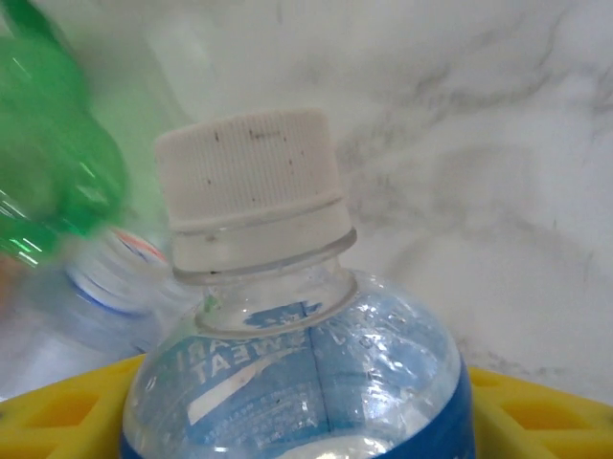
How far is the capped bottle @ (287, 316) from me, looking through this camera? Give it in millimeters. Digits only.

69

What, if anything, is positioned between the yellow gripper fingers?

A clear plastic bottle with a white cap and a blue label is between the fingers.

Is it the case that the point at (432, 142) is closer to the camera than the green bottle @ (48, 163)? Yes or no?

no

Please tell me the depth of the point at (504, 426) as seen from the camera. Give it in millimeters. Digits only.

61

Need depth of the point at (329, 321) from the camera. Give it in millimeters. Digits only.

69

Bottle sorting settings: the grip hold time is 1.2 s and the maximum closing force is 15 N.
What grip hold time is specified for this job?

1.2 s

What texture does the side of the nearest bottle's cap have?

The side of the cap has fine vertical ridges.

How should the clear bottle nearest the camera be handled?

It should be gripped firmly but gently around its body so that the thin plastic is not crushed.

